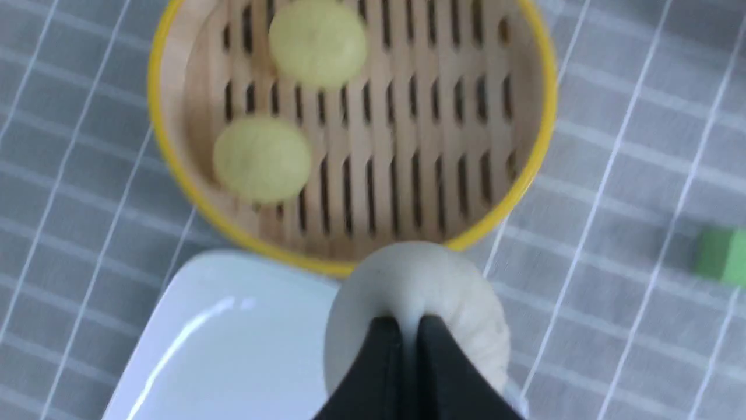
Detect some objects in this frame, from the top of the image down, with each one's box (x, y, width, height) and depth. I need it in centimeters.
- bamboo steamer basket: [148, 0, 409, 277]; 32.0 cm
- green block: [695, 228, 51, 58]; 30.4 cm
- white plate: [103, 251, 234, 169]; 33.8 cm

